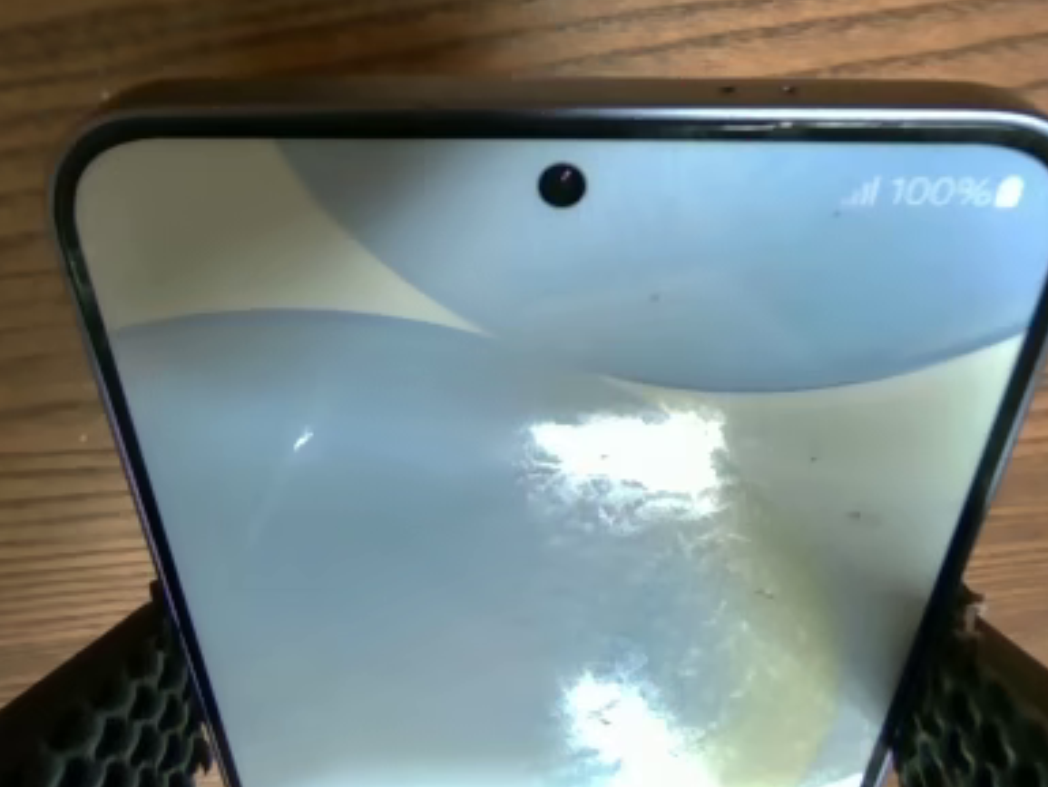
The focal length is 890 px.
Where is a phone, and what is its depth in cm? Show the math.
Location: (570, 349)
Edge pixels: (121, 454), (1005, 454)
Span in the image = 1005 − 121 = 884 px
Real span ≈ 7.4 cm
Distance from the camera = focal length × real span / span in the image = 890 × 7.4 / 884 = 7.5 cm
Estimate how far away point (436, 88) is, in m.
0.065
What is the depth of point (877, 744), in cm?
9.2
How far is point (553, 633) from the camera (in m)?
0.084
